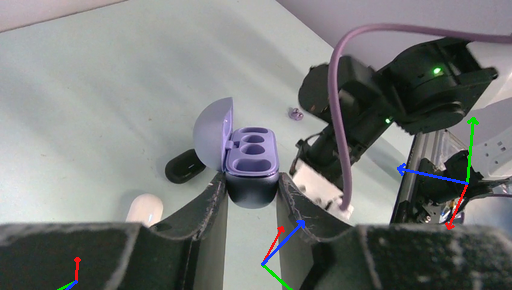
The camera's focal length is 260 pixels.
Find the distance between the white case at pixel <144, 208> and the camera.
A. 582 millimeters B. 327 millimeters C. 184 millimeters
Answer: B
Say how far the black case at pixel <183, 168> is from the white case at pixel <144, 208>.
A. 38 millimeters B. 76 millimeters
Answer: B
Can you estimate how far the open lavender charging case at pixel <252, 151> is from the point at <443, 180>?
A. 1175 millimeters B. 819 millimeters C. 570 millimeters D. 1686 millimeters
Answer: C
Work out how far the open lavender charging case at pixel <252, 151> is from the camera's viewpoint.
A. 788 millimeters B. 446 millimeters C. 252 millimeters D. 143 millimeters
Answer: D
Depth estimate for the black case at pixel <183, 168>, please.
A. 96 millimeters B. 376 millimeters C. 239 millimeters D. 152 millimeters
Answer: B
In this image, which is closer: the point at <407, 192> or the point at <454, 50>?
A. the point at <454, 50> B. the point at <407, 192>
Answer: A
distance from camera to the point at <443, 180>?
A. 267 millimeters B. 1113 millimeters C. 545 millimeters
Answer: C
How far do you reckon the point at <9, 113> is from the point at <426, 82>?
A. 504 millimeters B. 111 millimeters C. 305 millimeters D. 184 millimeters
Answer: A
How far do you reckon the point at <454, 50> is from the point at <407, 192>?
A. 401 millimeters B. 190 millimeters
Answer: A
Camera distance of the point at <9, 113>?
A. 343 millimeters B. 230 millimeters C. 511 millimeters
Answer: A
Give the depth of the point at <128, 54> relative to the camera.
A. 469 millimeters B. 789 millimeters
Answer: A
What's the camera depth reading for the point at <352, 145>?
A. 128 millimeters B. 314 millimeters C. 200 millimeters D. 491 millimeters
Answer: B
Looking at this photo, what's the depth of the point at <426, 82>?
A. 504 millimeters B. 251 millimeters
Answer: B
